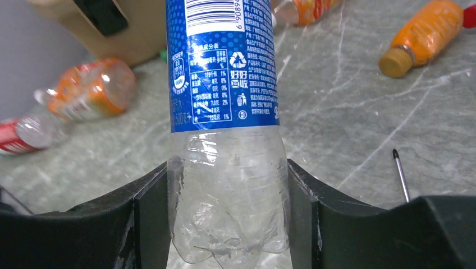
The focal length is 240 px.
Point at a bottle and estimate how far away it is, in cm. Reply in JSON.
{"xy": [431, 28], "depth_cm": 33.1}
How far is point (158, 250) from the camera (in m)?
0.104
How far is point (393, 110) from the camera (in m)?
0.335
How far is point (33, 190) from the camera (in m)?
0.415
